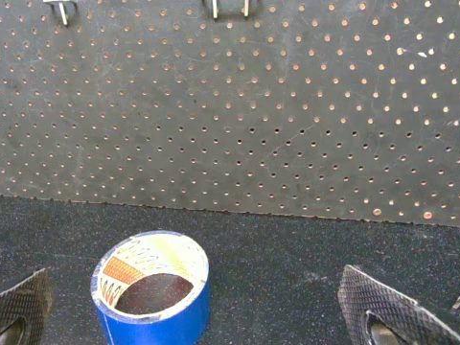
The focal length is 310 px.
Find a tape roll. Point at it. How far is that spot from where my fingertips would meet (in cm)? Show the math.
Where the fingertips would meet: at (196, 272), depth ≈ 9.9 cm
Tape roll: at (153, 253), depth ≈ 28.0 cm
Ahead = object depth − fingertip depth = 28.0 − 9.9 = 18.1 cm
Right of the fingertips ≈ -3.8 cm
Down from the fingertips ≈ 3.9 cm
Total distance = √(ahead² + right² + down²) = √(18.1² + (-3.8)² + 3.9²) = 18.9 cm
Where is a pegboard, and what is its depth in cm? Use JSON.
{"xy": [310, 108], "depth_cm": 31.4}
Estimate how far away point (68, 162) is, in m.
0.396
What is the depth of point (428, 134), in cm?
30.4
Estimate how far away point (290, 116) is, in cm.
32.1
